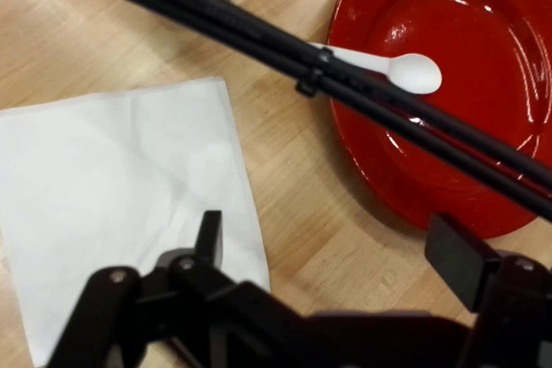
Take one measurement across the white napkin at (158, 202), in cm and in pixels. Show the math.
Actual size ~ 16.7 cm
Endpoints: (3, 241), (248, 181)
Size in pixels = sqrt((248 - 3)**2 + (241 - 181)**2) = 252 px
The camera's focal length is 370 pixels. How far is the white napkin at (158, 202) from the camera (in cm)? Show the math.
Depth = focal length * actual size / size in pixels = 370 * 16.7 / 252 = 24.5 cm
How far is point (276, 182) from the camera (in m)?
0.29
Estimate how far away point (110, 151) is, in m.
0.26
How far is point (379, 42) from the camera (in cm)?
31.0
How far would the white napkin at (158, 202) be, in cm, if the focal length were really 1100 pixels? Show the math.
Depth = focal length * actual size / size in pixels = 1100 * 16.7 / 252 = 72.9 cm
